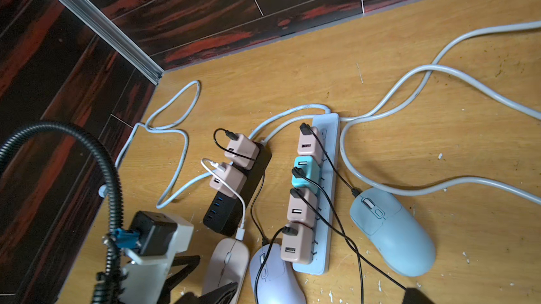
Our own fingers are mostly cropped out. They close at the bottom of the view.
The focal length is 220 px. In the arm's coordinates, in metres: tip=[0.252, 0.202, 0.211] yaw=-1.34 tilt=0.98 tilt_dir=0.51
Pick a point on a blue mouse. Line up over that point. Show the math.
Blue mouse: at (380, 217)
Where the gripper would land: (359, 298)
Offset right in the image ~ 0.035 m
Offset up in the image ~ 0.082 m
Image right, in the arm's axes = (cos(yaw), sin(yaw)) = (cos(-1.34), sin(-1.34)) = (0.229, -0.973)
Image up, in the arm's axes = (-sin(yaw), cos(yaw)) = (0.973, 0.229)
Move = offset right * image right + offset up * image up = 0.035 * (0.229, -0.973) + 0.082 * (0.973, 0.229) = (0.088, -0.015) m
Goal = tip + move = (0.252, 0.202) + (0.088, -0.015) = (0.340, 0.187) m
Distance to move = sqrt(0.088**2 + (-0.015)**2) = 0.089 m
Lined up to begin with (within 0.02 m)? 0.089 >= 0.02, so no
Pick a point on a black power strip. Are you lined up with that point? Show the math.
Black power strip: at (224, 214)
Where the gripper would land: (359, 298)
Offset right in the image ~ -0.201 m
Offset up in the image ~ 0.111 m
Image right, in the arm's axes = (cos(yaw), sin(yaw)) = (cos(-1.34), sin(-1.34)) = (0.229, -0.973)
Image up, in the arm's axes = (-sin(yaw), cos(yaw)) = (0.973, 0.229)
Move = offset right * image right + offset up * image up = -0.201 * (0.229, -0.973) + 0.111 * (0.973, 0.229) = (0.062, 0.221) m
Goal = tip + move = (0.252, 0.202) + (0.062, 0.221) = (0.314, 0.423) m
Distance to move = sqrt(0.062**2 + 0.221**2) = 0.230 m
Lined up (within 0.02 m)? 0.230 >= 0.02, so no
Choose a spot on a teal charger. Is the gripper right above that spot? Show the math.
Teal charger: at (303, 162)
Where the gripper would land: (359, 298)
Offset right in the image ~ -0.049 m
Offset up in the image ~ 0.150 m
Image right, in the arm's axes = (cos(yaw), sin(yaw)) = (cos(-1.34), sin(-1.34)) = (0.229, -0.973)
Image up, in the arm's axes = (-sin(yaw), cos(yaw)) = (0.973, 0.229)
Move = offset right * image right + offset up * image up = -0.049 * (0.229, -0.973) + 0.150 * (0.973, 0.229) = (0.135, 0.082) m
Goal = tip + move = (0.252, 0.202) + (0.135, 0.082) = (0.387, 0.284) m
Distance to move = sqrt(0.135**2 + 0.082**2) = 0.158 m
Lined up (within 0.02 m)? 0.158 >= 0.02, so no
